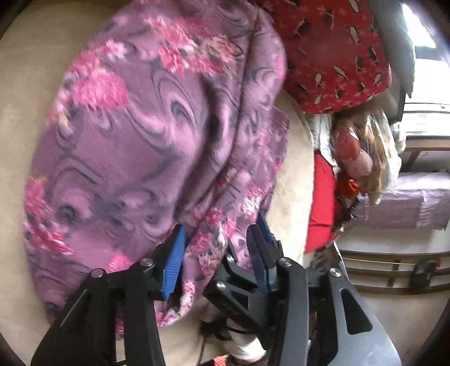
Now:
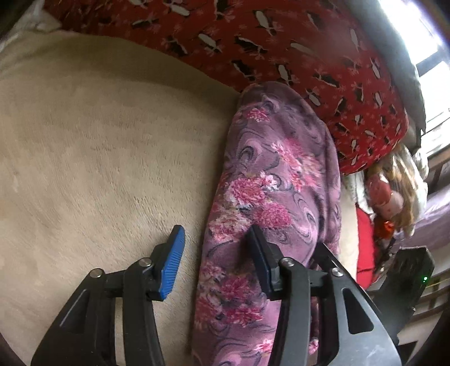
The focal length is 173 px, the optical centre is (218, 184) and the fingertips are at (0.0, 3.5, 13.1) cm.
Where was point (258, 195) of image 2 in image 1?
[91, 63]
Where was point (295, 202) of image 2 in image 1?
[152, 80]
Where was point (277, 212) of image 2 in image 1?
[108, 86]
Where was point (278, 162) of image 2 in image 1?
[144, 32]
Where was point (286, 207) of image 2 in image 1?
[127, 82]
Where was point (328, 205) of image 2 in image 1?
[240, 107]
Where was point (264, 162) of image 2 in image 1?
[120, 32]
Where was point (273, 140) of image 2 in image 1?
[151, 15]
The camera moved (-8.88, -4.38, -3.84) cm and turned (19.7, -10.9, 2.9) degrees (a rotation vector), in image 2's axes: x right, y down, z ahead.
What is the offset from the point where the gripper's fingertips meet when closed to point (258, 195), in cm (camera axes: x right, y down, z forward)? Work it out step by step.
Match in image 1: (91, 63)
Lens distortion: too large to triangulate
Depth ≈ 13.2 cm
Right of the camera = (x − centre x) × depth ÷ focal length = (258 − 218) × 13.2 ÷ 173 = 3.1 cm
Down from the camera = (y − centre y) × depth ÷ focal length = (195 − 184) × 13.2 ÷ 173 = 0.8 cm
Offset = (right, down, depth) − fingertips = (3.1, 0.8, 13.2) − (0.0, 3.5, 13.1) = (3.1, -2.7, 0.1) cm
Between the fingers? no
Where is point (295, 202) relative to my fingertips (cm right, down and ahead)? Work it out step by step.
Match in image 1: (152, 80)
Lens distortion: too large to triangulate
Depth ≈ 13.9 cm
Right of the camera ≈ 6.6 cm
Down from the camera ≈ 1.6 cm
Offset = (right, down, depth) − fingertips = (6.6, 1.6, 13.9) − (0.0, 3.5, 13.1) = (6.6, -1.9, 0.8) cm
Between the fingers? no
